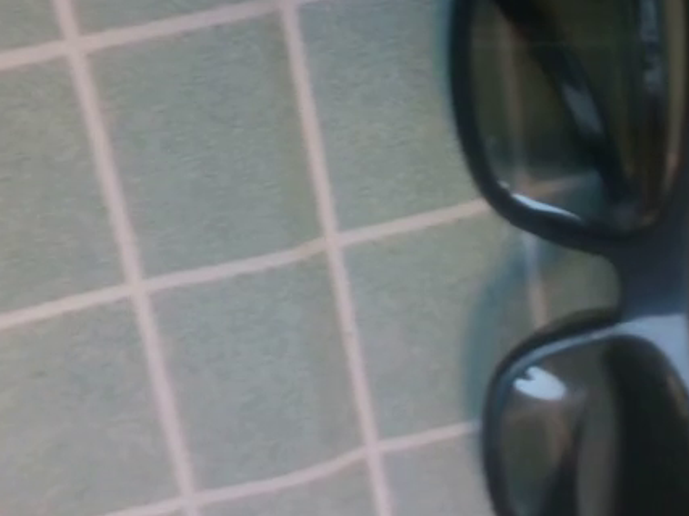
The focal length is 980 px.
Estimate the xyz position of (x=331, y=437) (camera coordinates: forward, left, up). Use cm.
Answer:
(21.4, 0.3, -3.9)

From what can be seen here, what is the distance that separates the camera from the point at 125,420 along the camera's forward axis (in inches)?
8.13

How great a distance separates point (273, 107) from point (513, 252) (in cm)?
6.0

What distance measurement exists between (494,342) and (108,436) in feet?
0.276

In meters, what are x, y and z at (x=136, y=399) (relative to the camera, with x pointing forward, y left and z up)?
(0.206, 0.043, -0.029)

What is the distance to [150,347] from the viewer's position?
203 millimetres

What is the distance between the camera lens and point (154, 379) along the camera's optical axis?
205 mm

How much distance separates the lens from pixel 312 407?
0.212 m

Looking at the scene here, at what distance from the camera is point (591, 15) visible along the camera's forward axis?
7.55 inches

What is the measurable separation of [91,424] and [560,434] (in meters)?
0.102

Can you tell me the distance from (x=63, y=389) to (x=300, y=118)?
74 mm

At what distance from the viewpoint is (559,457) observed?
222mm

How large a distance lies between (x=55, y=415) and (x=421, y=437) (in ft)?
0.256

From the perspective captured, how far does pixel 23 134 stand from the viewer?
0.618 ft

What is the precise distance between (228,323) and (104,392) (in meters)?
0.029

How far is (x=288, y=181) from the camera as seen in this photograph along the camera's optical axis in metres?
0.197

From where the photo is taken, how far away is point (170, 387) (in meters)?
0.206

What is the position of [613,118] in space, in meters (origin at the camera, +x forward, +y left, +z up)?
(0.198, -0.055, 0.028)
